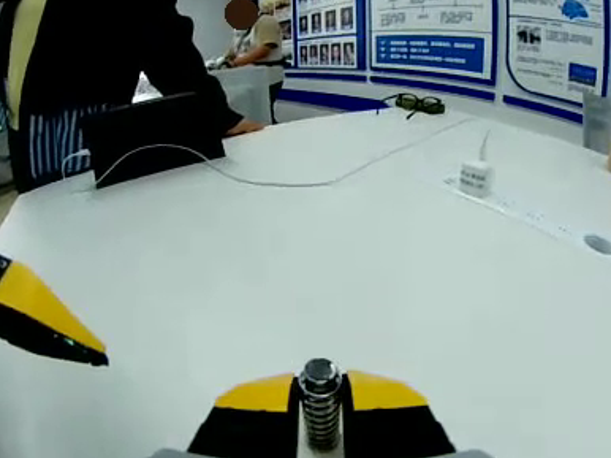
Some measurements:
Is the separation between the surface at x=393, y=91 and the camera under 100 centimetres? no
What's the depth of the pin at x=320, y=376 in this frame (centimeters)? Somewhere near 10.5 centimetres.
farther from camera: the spring at x=320, y=422 or the surface at x=311, y=143? That would be the surface at x=311, y=143.
